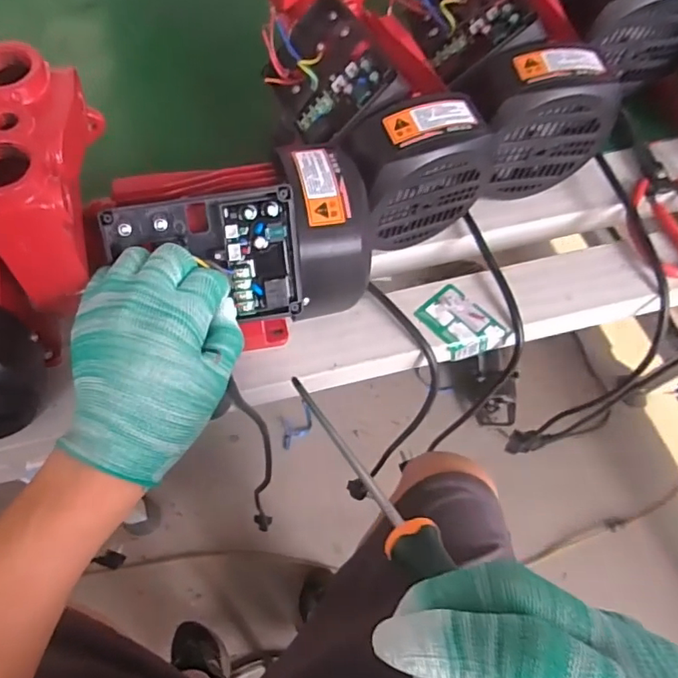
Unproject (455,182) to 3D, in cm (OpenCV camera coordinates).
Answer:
(8.4, -12.1, 44.3)

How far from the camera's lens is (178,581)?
3.264ft

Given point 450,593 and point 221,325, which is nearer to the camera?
point 450,593

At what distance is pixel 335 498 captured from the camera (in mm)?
1114

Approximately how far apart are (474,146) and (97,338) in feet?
1.023

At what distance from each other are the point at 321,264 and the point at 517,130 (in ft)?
0.716

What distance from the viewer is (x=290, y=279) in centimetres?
35.5

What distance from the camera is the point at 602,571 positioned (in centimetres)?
111.4

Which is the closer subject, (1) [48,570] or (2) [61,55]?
(1) [48,570]

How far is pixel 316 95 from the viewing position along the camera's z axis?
435 mm

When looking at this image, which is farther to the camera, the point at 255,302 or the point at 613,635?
the point at 255,302

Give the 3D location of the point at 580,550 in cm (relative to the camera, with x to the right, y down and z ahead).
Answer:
(48.0, 44.7, 115.1)

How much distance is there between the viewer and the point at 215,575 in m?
1.027

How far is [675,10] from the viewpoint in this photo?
54.4 cm

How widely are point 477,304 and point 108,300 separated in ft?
1.070

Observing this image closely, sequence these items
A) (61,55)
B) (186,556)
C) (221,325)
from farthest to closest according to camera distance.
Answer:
(186,556) > (61,55) > (221,325)

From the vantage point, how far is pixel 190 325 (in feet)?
0.907

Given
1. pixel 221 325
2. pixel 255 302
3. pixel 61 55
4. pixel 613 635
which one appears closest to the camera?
pixel 613 635

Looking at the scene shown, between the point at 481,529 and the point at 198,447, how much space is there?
69.8 centimetres

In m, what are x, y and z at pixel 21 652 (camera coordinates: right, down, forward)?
(-0.165, 0.164, 0.229)

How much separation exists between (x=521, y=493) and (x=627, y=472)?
21.6 centimetres

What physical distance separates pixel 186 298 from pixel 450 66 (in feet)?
1.094

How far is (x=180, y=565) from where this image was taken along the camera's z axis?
3.310ft
